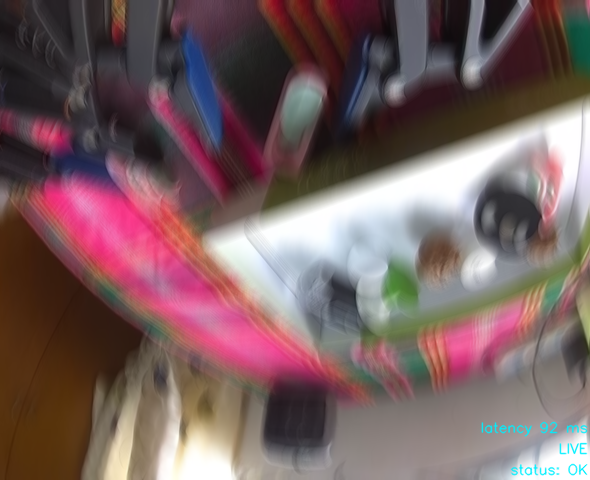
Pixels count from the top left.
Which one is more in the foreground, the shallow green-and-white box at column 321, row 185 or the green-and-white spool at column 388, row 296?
The shallow green-and-white box
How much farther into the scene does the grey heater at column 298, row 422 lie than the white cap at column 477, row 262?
20.4cm
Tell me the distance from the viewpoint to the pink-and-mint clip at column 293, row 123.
10.1cm
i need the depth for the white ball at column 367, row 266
15.9cm
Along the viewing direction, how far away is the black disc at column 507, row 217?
12.0cm
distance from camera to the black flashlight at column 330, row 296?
18.0cm
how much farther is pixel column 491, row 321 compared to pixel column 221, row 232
10.7cm
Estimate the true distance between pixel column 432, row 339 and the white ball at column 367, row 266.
17.0cm
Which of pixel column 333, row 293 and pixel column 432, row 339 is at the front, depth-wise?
Pixel column 333, row 293
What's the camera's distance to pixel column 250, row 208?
12.6cm
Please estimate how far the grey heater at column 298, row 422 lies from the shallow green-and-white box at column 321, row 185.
38.6cm
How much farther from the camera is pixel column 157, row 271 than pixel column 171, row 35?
16.9cm
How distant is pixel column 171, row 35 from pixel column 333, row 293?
16.8cm
